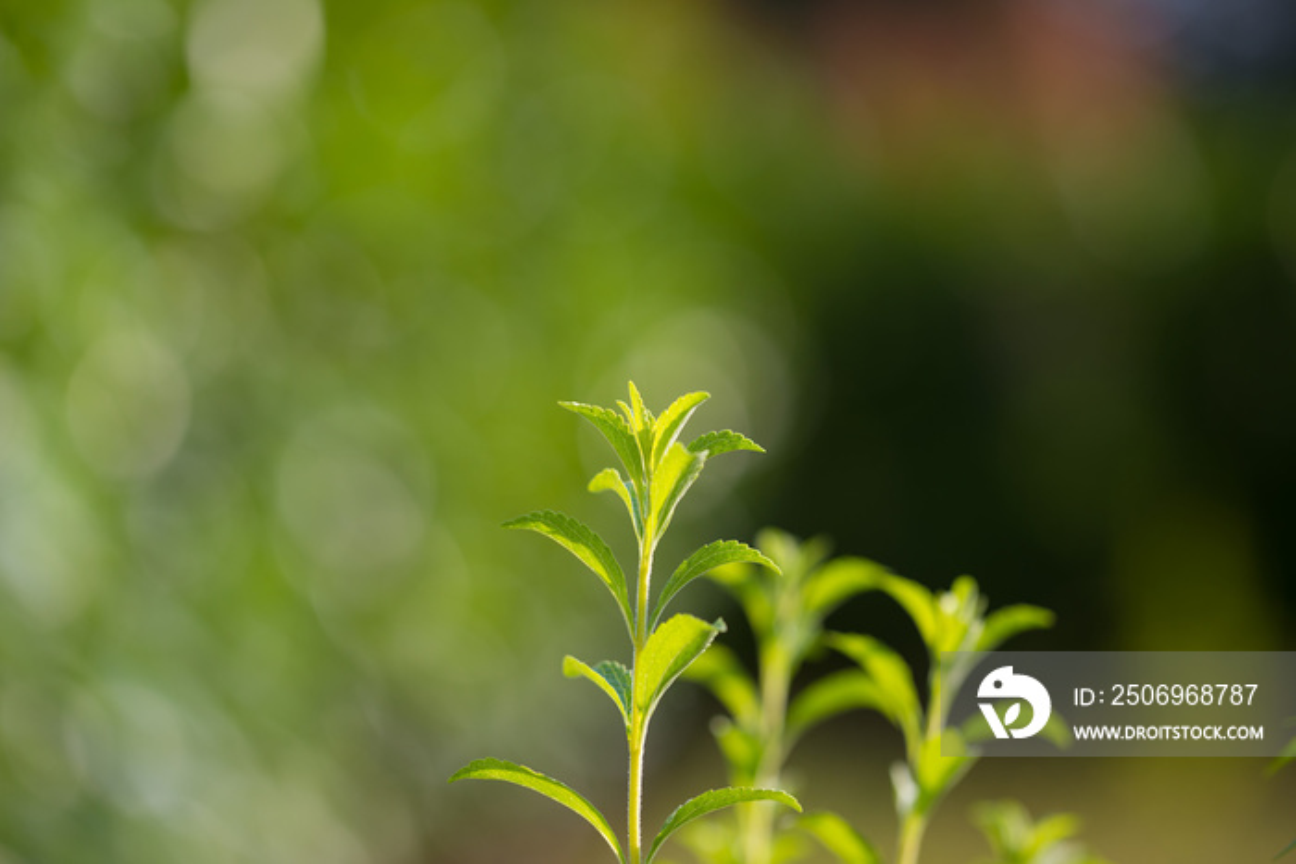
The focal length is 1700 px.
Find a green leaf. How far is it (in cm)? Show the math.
Position in the image: (582, 550)
Opposite edges: (535, 511), (634, 628)
Size in pixels = √((634 - 535)² + (628 - 511)²) = 153 px
True size ≈ 3.2 cm
Depth = focal length · true size / size in pixels = 1700 · 3.2 / 153 = 35.6 cm
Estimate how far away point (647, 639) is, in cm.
35.2
